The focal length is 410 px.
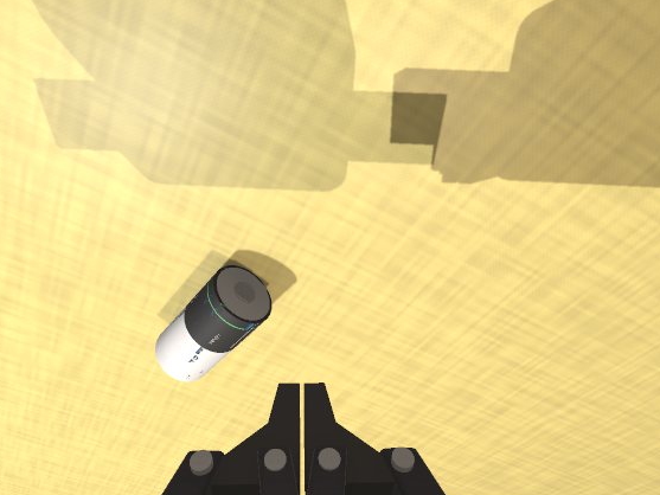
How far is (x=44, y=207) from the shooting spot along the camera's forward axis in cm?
18.7

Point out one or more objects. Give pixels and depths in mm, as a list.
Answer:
- battery [213,323]: 186 mm

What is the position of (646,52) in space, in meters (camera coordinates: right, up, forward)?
(0.107, 0.067, 0.146)

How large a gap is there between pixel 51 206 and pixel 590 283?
0.262m

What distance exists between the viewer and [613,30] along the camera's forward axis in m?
0.142

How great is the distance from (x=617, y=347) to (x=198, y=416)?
0.265 m

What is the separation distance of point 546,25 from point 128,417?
33.5cm

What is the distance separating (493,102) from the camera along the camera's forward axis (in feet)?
0.512

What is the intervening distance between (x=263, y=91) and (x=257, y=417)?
0.743 feet

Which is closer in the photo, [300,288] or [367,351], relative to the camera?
[300,288]

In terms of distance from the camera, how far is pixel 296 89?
153mm

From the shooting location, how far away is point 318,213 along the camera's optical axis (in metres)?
0.187

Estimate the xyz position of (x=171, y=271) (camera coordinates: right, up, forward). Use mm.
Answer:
(-83, -13, 210)

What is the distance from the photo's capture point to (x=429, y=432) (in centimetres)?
29.4

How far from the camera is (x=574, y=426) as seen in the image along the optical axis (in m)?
0.284

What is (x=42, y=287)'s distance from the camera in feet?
0.716
